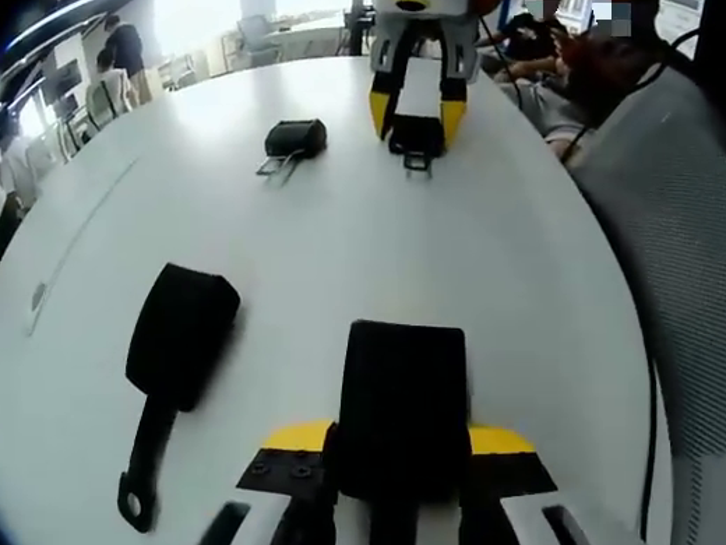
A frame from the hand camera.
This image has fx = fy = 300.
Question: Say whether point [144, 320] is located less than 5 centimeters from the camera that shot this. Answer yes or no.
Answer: no

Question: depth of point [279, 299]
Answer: 16 centimeters

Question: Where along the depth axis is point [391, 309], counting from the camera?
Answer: 16 centimeters

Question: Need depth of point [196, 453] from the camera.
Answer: 11 centimeters

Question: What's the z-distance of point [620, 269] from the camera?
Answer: 17 centimeters

